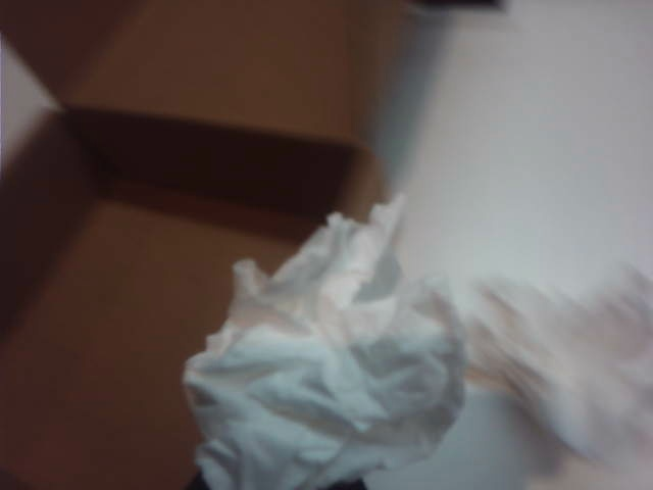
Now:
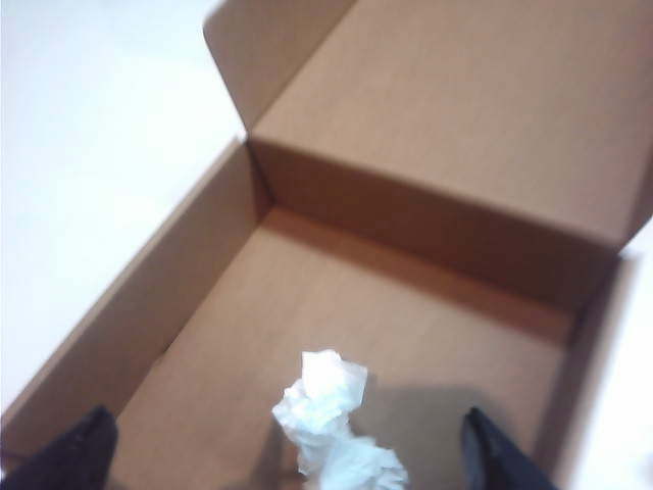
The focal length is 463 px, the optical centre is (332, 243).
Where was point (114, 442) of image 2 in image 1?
on the gripper
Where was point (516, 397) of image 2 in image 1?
hidden
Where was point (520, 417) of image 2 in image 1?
hidden
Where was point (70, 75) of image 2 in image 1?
out of view
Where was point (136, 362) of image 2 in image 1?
out of view
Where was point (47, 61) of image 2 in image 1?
out of view
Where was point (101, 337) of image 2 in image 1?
out of view
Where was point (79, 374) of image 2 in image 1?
out of view
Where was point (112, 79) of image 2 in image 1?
out of view
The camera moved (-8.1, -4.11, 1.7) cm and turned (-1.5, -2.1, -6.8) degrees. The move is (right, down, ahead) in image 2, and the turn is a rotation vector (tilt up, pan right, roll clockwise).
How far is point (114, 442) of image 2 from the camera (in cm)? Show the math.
Same point in image 1: it moves with the camera, so can't triangulate
Estimated depth ≈ 9.1 cm
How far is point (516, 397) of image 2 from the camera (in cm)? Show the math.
Same point in image 1: hidden, so can't triangulate
Estimated depth ≈ 21.9 cm
